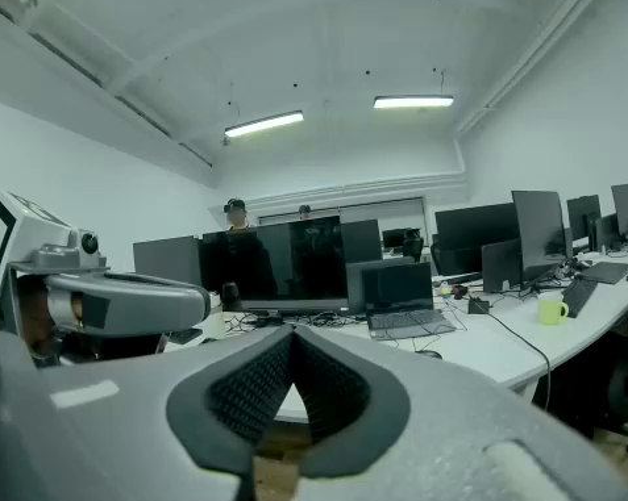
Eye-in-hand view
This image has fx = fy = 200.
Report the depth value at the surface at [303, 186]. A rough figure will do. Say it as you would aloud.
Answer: three hundred fifty-five centimetres
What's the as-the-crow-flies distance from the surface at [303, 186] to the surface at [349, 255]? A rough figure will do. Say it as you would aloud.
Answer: two hundred seventy-six centimetres
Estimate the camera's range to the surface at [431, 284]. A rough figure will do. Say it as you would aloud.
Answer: eighty-five centimetres
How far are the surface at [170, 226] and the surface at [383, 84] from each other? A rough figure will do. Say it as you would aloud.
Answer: four hundred six centimetres
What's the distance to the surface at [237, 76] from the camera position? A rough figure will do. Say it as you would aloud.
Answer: one hundred ninety-eight centimetres
